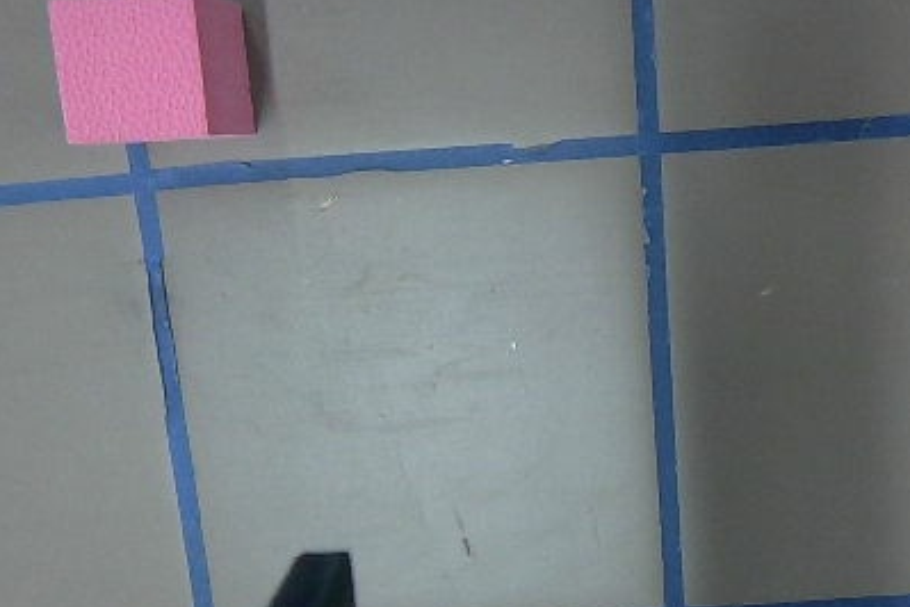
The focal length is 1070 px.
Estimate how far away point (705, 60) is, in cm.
48.8
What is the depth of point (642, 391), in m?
0.519
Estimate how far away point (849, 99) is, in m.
0.490
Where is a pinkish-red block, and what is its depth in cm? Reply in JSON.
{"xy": [151, 60], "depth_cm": 43.6}
